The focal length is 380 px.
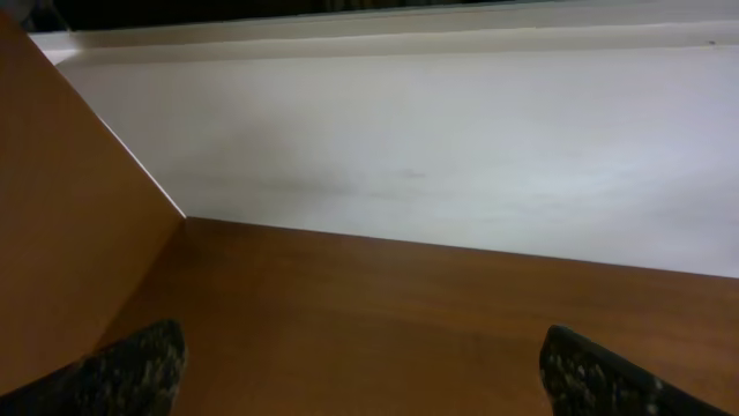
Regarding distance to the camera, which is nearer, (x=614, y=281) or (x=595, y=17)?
(x=595, y=17)

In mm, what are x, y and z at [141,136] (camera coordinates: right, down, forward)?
(-405, -128, 657)

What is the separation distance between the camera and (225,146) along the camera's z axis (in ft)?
2.028

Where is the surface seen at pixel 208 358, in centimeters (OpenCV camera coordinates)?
(-26.3, 24.2, 60.4)

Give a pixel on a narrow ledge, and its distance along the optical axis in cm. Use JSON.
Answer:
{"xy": [346, 44], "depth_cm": 42.9}

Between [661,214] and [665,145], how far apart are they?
124 millimetres

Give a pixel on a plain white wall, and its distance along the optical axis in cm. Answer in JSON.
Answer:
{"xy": [462, 150], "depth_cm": 50.3}

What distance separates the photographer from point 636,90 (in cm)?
38.4

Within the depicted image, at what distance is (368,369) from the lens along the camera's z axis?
55.5cm

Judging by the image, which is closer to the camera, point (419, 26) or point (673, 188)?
point (419, 26)

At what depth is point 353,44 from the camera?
427 mm

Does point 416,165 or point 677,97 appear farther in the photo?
point 416,165

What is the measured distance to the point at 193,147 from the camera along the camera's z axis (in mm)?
642

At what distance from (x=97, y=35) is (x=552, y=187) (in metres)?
0.702

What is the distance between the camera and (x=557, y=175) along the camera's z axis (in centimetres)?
49.3

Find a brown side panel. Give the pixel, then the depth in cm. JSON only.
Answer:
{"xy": [58, 208], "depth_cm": 58.7}

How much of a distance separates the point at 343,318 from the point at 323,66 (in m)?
0.387

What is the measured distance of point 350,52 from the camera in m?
0.435

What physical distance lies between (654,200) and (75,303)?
89.2 cm

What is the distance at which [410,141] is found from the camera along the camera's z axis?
1.684 feet
